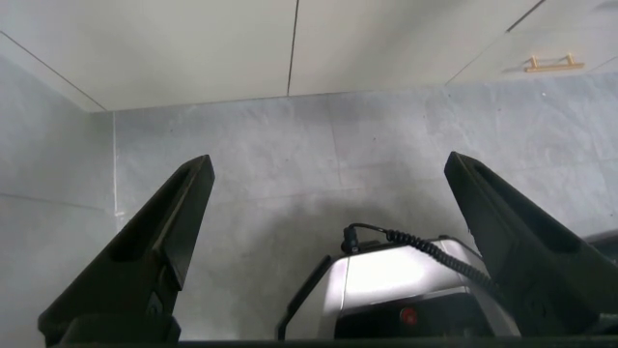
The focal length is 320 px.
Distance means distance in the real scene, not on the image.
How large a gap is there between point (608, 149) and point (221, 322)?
124.3cm

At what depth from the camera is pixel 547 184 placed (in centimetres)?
91.0

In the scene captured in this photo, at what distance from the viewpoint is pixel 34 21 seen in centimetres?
40.6

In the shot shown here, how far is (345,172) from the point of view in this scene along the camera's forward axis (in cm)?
84.7

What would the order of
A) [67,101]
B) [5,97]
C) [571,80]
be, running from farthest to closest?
[571,80]
[67,101]
[5,97]

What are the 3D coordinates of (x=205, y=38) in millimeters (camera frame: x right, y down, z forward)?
(-161, -221, 485)

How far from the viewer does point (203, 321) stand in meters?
0.727

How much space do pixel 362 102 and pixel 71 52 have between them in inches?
26.22

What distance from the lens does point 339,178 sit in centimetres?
84.2

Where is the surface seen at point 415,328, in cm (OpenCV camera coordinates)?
(18.8, 25.9, 54.1)

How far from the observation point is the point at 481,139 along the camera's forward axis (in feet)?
3.005

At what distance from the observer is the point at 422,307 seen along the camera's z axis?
55.4cm

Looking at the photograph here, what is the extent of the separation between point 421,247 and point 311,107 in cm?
48.3

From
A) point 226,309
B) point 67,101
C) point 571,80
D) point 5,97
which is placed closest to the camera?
point 5,97

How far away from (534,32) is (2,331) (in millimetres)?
1031

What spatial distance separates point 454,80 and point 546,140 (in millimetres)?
405

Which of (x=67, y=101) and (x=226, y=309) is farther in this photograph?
(x=226, y=309)

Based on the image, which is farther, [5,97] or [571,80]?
[571,80]

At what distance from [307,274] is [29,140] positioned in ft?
2.016

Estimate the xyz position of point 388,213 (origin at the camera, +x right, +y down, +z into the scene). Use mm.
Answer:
(217, 90, 838)

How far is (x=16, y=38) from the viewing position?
43.1 cm

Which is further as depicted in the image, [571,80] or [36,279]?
[571,80]

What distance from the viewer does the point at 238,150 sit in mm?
823
